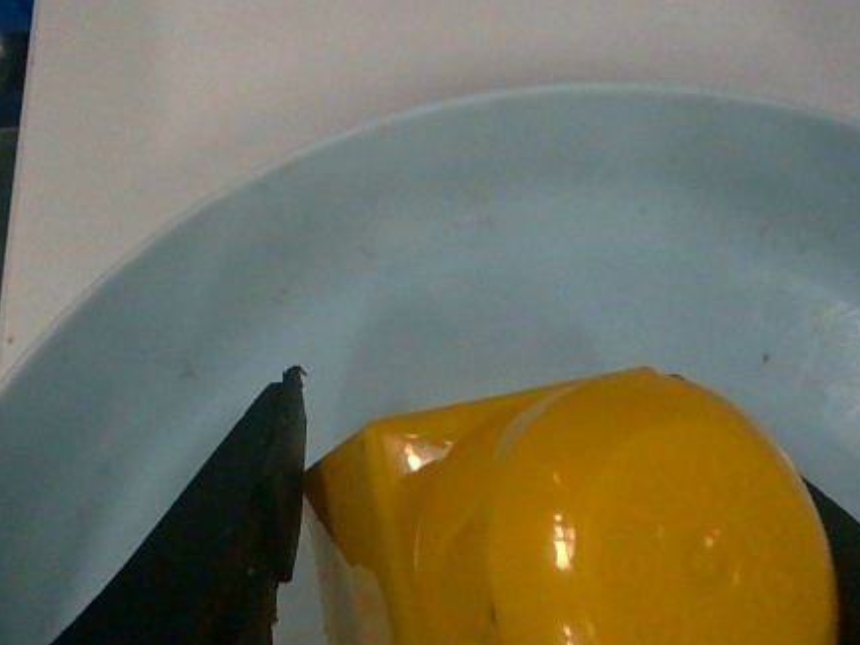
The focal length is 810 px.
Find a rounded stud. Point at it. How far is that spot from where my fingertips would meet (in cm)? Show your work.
Where the fingertips would meet: pixel (463, 420), depth ≈ 10.0 cm
Rounded stud: pixel (598, 540), depth ≈ 6.0 cm
Ahead = object depth − fingertip depth = 6.0 − 10.0 = -4.0 cm
Right of the fingertips ≈ 0.7 cm
Down from the fingertips ≈ 0.0 cm
Straight-line distance = √(ahead² + right² + down²) = √((-4.0)² + 0.7² + 0.0²) = 4.1 cm
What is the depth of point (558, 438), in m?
0.067
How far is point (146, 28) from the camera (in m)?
0.152
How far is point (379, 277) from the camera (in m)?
0.124
